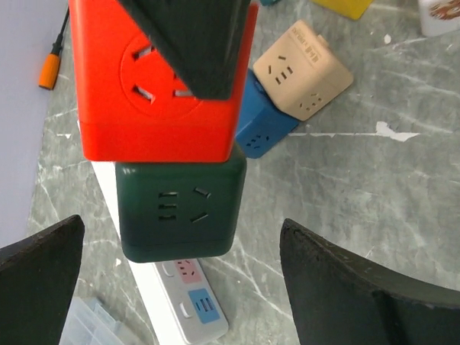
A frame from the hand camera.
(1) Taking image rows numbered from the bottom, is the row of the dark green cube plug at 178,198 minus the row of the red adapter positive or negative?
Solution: negative
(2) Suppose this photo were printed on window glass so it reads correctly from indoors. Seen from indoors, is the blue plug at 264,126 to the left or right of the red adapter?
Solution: right
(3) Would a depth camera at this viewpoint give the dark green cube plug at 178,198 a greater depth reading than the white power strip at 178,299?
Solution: no
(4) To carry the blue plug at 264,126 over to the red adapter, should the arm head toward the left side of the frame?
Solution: yes
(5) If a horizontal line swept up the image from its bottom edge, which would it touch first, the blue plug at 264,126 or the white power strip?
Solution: the white power strip
